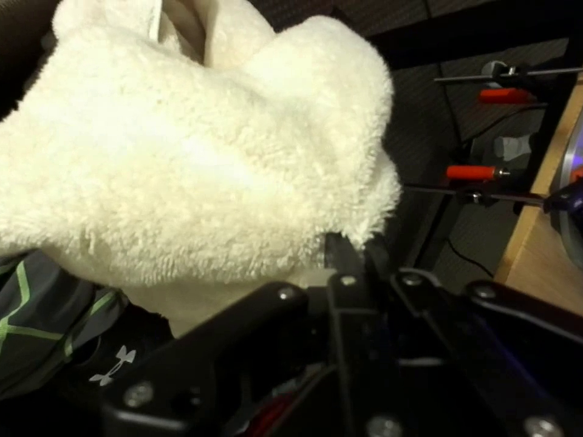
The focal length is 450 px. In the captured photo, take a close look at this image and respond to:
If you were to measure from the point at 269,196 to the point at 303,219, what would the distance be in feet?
0.047

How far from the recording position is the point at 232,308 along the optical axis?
11.4cm

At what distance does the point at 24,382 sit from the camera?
1.352 feet

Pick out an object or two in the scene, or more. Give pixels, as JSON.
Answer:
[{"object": "unreadable towel label", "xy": [154, 20]}]

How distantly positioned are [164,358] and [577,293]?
67.8 cm

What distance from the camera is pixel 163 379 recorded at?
0.289 ft

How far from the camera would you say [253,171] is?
0.157 metres

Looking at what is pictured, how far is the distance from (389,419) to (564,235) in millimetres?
598

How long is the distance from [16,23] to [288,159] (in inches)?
16.26

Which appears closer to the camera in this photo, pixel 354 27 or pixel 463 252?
pixel 354 27

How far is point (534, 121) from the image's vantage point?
6.223 ft

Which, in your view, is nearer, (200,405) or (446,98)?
(200,405)

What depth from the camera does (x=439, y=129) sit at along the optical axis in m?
1.667

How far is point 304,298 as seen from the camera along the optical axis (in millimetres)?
123

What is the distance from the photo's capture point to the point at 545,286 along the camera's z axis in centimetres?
57.9

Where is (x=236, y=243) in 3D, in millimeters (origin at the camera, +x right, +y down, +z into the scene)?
(-19, 9, 150)

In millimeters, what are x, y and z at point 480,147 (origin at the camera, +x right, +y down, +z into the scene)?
(743, -282, 1788)

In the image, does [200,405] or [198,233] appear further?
[198,233]
